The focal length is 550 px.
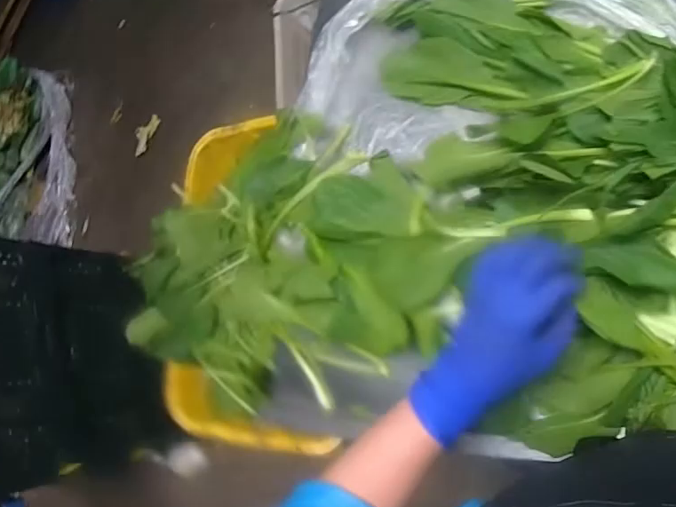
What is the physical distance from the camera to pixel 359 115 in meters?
0.651

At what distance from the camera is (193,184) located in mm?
1050

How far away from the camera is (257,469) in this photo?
1.571 metres

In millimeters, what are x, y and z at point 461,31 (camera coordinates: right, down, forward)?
(117, -243, 551)

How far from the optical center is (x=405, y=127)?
620mm

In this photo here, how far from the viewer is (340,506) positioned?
35.0 centimetres

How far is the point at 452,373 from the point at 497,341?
1.59 inches

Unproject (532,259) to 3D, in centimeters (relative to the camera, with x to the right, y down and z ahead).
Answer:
(13.3, 0.3, 36.0)

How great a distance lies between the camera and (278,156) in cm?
62.6

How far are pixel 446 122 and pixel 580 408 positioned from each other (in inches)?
13.23

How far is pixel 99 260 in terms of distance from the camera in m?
1.469

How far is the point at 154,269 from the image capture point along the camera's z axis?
1.036 meters

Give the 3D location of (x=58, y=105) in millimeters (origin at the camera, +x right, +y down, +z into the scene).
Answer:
(-1280, -677, 2154)

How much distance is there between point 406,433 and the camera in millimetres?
381
